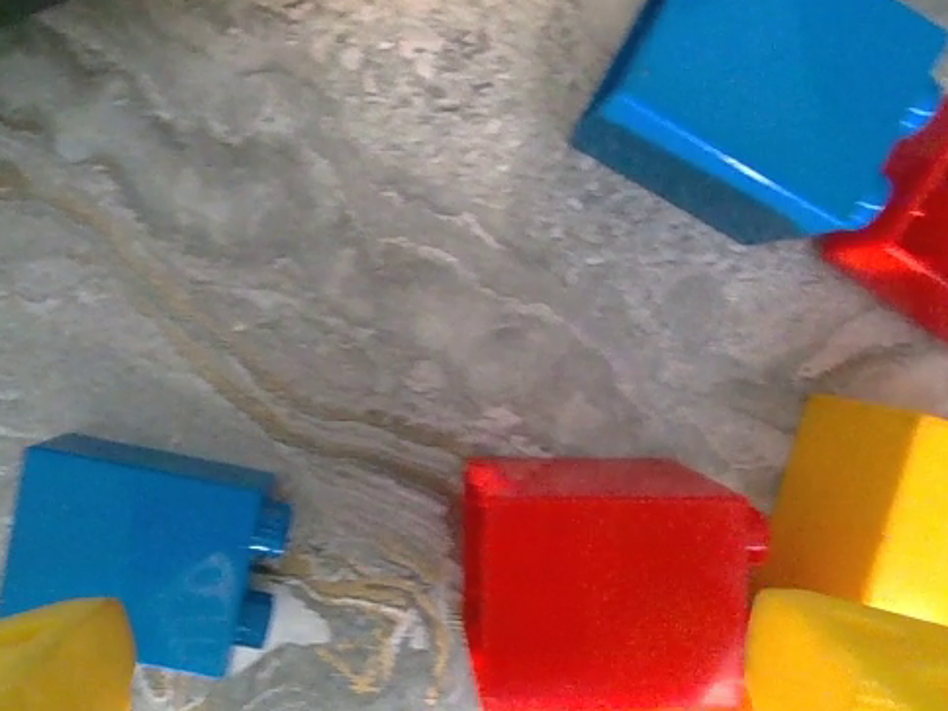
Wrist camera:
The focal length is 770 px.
1. What would it take, sideways and vertically, for the arm to point at the blue square brick at column 764, row 83?
A. 2 in right and 2 in up
B. 2 in right and 2 in down
C. 2 in left and 2 in up
D. 2 in left and 2 in down
A
2. The small red plastic lego brick at column 604, row 567 sideways from the fingers: how far?
A. 1 in left
B. 1 in right
B
3. Where is the yellow brick at column 909, row 512 left-right relative to the gripper fingers, and how far?
A. 3 in right
B. 3 in left
A
4. How much reach is still needed along the approach axis to get level with the blue square brick at column 764, row 83?
A. 2 in
B. 3 in
C. 1 in
A
